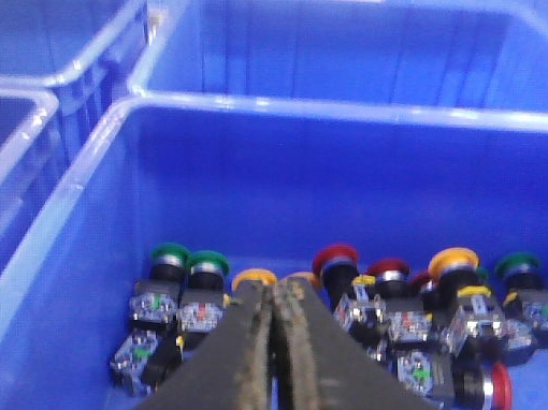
- Need the closer of the surface at (418, 236) and the surface at (24, 376) to the camera.
= surface at (24, 376)
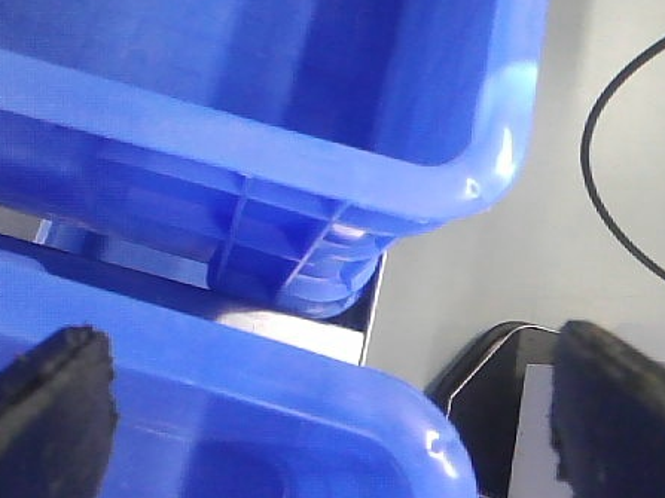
- Need the closer of the surface at (231, 211) and the surface at (408, 408) to the camera.
= surface at (408, 408)
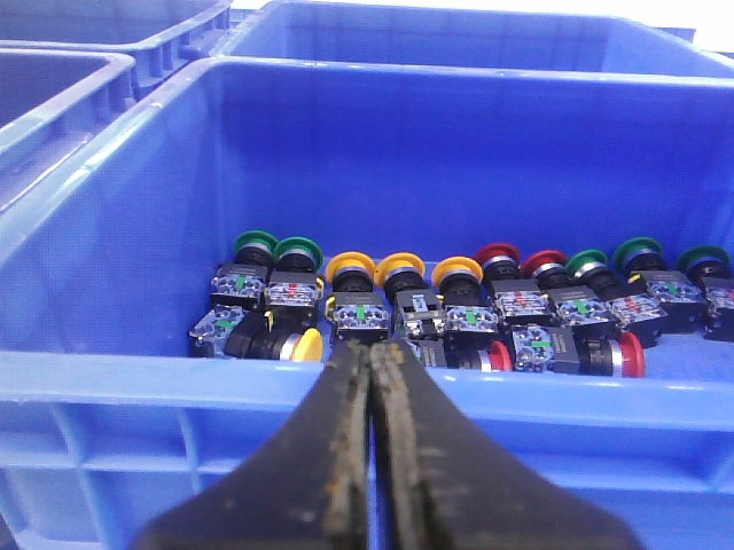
- Need the closer of the surface at (576, 394) and the surface at (681, 527) to the camera.
= surface at (576, 394)
